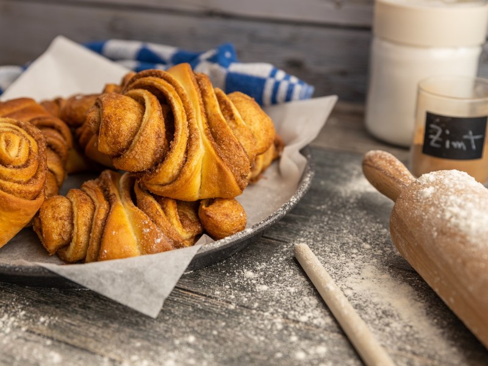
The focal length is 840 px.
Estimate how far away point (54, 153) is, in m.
0.573
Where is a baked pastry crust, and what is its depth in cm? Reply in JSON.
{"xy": [178, 133], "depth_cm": 50.0}
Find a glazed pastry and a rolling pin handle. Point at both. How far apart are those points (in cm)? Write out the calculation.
Glazed pastry: at (129, 221), depth ~ 49.2 cm
Rolling pin handle: at (386, 173), depth ~ 55.0 cm
Difference across the image ~ 16.2 cm
Depth difference = 55.0 - 49.2 = 5.8 cm
Distance = sqrt(difference across the image**2 + depth difference**2) = sqrt(16.2**2 + 5.8**2) = 17.2 cm
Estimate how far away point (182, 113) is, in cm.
51.0
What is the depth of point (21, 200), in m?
0.491
